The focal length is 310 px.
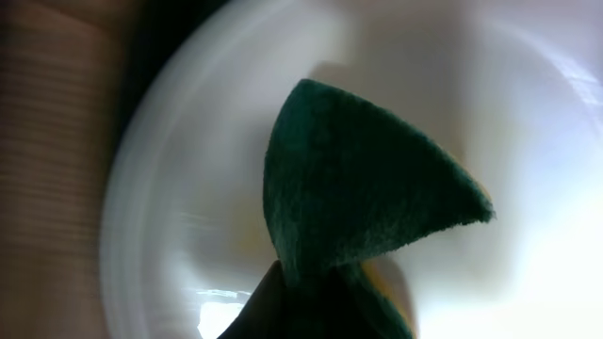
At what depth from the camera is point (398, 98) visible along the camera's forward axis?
0.104 m

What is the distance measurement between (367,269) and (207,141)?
7.2cm

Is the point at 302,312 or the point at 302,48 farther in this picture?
the point at 302,48

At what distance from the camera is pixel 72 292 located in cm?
11.2

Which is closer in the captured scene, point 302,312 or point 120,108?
point 302,312

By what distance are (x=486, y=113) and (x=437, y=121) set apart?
1.6 centimetres

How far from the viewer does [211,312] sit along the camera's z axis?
11.0 centimetres

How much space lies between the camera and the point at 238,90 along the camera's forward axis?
10.2 centimetres

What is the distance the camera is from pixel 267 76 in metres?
0.102

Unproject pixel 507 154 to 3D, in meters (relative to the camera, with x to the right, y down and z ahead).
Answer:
(0.070, -0.005, 0.104)

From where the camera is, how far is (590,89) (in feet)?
0.321

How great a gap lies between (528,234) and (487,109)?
0.047 meters

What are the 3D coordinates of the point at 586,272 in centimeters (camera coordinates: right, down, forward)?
(10.0, 3.6, 10.7)

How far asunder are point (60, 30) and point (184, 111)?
2.00 inches

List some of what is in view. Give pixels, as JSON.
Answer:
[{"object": "green sponge", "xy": [358, 188]}]

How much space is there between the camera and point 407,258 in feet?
0.365

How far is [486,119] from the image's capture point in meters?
0.103

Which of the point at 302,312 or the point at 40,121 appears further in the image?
the point at 40,121
